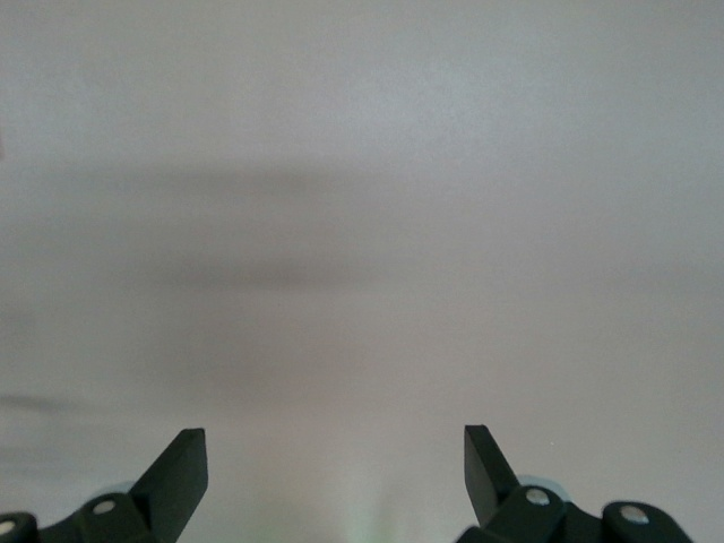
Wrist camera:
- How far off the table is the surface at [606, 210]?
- 0.0 inches
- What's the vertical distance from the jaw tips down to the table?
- 14.5 inches
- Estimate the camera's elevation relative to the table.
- 20.0 inches
